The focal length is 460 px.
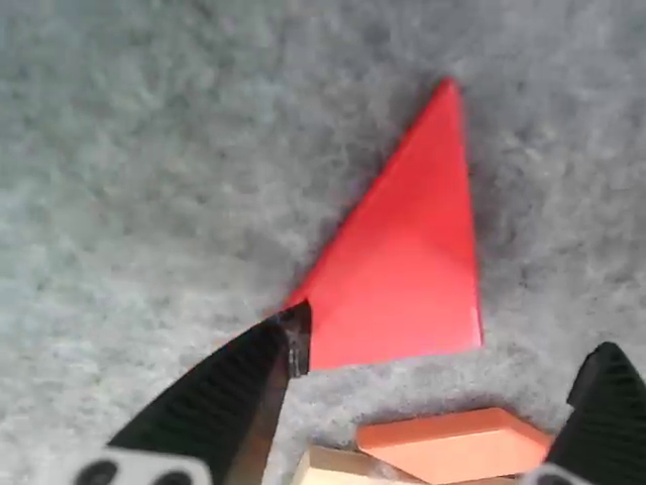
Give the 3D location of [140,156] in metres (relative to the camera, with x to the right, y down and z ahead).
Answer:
(-0.037, -0.017, 0.097)

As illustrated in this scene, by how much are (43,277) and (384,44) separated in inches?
3.77

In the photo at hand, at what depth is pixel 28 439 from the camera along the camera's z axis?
0.147m

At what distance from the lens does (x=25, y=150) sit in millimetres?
96

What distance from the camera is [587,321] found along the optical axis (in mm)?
133

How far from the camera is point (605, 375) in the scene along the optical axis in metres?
0.096

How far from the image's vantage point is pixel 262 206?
105 millimetres

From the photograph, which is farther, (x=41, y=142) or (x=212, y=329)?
(x=212, y=329)

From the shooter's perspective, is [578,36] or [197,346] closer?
[578,36]

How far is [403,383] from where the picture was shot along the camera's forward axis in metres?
0.141

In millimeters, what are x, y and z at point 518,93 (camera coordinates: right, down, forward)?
(41, -29, 94)

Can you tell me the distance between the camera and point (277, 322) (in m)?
0.110

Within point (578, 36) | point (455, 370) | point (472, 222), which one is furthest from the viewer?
point (455, 370)

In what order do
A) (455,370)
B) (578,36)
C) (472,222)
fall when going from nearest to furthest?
(578,36) → (472,222) → (455,370)

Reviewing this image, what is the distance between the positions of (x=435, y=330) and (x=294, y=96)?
0.227ft

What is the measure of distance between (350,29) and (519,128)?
42 millimetres

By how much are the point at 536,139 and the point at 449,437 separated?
3.59 inches

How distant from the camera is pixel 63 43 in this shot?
8.5 cm

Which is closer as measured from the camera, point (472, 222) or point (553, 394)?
point (472, 222)

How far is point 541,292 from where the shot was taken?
0.126m

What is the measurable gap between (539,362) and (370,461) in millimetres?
62

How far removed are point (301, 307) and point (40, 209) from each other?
63 millimetres

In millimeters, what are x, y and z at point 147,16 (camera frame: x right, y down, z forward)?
(-31, -40, 83)
